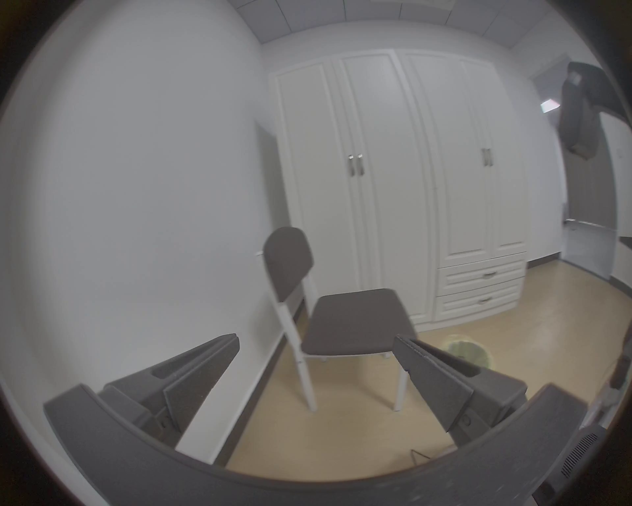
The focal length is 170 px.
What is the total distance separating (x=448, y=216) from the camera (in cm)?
76.7

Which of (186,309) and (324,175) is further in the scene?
(324,175)

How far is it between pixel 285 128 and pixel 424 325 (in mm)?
1465

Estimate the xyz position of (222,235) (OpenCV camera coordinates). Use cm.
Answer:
(-41.0, -7.9, 69.2)

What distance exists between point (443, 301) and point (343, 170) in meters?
0.97

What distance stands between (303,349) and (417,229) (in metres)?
0.79

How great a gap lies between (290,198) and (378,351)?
0.81m

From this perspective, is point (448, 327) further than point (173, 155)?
Yes

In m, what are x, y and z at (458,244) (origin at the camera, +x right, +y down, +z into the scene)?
(0.804, -0.048, 0.790)

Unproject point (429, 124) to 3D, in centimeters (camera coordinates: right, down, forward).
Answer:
(60.4, -68.2, 66.0)

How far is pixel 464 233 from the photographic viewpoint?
2.519ft

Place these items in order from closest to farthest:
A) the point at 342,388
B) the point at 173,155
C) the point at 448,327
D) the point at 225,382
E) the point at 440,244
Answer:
the point at 173,155 → the point at 225,382 → the point at 342,388 → the point at 440,244 → the point at 448,327

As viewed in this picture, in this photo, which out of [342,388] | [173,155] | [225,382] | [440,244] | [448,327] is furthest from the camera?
[448,327]

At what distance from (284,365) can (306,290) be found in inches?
20.53

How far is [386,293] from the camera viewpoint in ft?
2.38

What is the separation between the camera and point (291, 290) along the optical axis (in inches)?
20.87

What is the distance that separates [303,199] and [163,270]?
0.71 meters

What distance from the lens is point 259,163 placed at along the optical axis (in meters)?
1.07

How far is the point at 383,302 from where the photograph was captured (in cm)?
66.3

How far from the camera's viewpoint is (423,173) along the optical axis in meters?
0.74

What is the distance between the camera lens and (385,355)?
0.85 metres

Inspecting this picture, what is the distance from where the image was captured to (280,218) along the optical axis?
1313mm

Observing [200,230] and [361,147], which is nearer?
[200,230]
